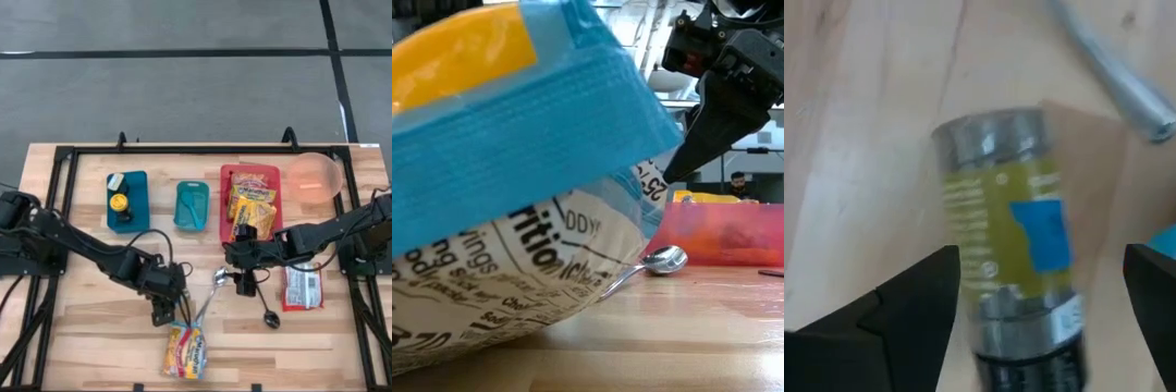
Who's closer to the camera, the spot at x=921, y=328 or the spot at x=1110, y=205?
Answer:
the spot at x=921, y=328
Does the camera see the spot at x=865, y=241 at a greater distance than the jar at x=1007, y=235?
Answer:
yes
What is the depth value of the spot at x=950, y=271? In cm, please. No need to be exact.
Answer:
9 cm
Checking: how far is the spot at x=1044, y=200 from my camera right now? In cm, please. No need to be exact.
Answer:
12 cm
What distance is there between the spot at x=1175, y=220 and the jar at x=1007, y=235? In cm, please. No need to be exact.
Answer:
10 cm
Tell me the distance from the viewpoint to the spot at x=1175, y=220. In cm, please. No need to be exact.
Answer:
17 cm
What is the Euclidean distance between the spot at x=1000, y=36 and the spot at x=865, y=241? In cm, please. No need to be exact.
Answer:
11 cm
